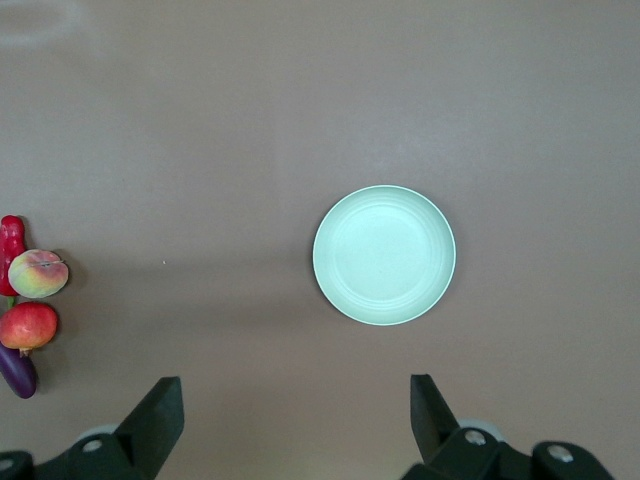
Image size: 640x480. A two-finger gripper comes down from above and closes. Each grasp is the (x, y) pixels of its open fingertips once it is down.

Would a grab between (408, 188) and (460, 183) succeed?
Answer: No

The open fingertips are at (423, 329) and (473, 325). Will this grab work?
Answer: No

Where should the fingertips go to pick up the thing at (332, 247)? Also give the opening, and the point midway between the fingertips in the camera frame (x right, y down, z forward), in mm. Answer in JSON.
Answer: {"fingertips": [[321, 292], [366, 264]], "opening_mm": 90, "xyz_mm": [35, 62, 645]}

